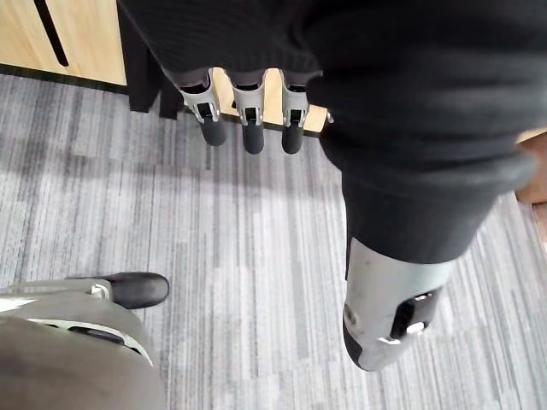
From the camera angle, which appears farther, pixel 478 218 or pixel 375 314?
pixel 375 314

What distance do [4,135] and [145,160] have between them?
277mm

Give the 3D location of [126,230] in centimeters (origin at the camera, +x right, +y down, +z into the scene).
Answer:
(-33.5, 3.7, 56.5)

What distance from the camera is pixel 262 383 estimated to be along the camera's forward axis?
0.585 meters

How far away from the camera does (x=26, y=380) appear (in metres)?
0.101

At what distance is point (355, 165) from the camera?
61 millimetres

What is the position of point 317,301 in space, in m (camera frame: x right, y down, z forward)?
(0.096, 0.231, 0.672)

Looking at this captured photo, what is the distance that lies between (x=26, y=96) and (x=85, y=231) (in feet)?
1.112

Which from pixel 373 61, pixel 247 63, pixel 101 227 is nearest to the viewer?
pixel 373 61

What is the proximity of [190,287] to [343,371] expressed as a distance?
0.436m

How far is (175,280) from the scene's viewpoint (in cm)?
57.1

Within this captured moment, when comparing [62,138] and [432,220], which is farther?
[62,138]

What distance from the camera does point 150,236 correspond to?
57.6cm

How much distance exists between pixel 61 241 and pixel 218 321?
1.184 ft

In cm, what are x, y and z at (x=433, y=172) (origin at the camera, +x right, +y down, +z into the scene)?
(3.0, -0.8, 5.1)

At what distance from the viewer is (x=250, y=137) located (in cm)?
17.9

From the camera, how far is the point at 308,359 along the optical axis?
630 mm

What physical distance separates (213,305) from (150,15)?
59.0 cm

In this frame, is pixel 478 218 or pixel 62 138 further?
pixel 62 138

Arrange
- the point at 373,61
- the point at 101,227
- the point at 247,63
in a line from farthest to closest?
1. the point at 101,227
2. the point at 247,63
3. the point at 373,61

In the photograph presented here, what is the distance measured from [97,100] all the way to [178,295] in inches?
19.48

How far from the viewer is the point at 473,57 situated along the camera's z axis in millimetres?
43

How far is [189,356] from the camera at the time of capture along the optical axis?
550 mm
